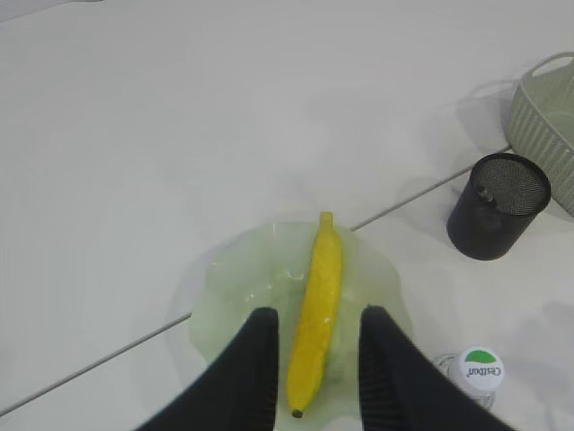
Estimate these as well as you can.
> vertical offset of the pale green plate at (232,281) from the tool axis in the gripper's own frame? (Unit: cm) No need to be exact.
It's 18 cm down.
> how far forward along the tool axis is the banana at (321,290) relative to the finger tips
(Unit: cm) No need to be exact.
Approx. 34 cm.
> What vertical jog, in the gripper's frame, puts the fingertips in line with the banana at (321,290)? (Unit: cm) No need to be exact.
It's 18 cm down in the gripper's frame.
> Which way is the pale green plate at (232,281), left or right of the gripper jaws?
The answer is left.
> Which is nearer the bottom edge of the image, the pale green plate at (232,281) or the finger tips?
The finger tips are nearer the bottom of the image than the pale green plate at (232,281).
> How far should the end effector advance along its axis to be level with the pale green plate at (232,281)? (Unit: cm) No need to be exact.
Around 35 cm forward.
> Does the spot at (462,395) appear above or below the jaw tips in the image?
The spot at (462,395) appears below the jaw tips in the image.
